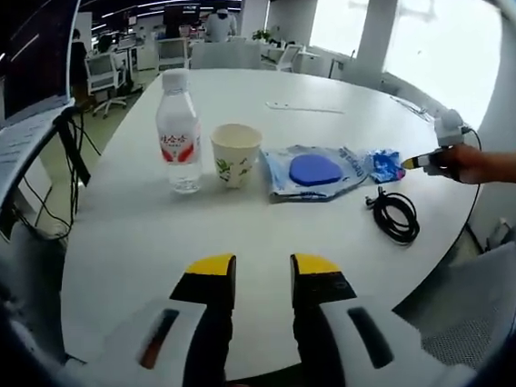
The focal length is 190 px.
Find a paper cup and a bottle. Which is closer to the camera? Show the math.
Paper cup: at (244, 148), depth ~ 24.2 cm
Bottle: at (178, 123), depth ~ 19.8 cm
Comparison: 19.8 < 24.2
Answer: bottle
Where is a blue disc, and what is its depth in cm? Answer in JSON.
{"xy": [311, 169], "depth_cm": 33.8}
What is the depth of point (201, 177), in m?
0.28
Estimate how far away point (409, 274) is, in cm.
19.7
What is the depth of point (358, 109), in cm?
72.8
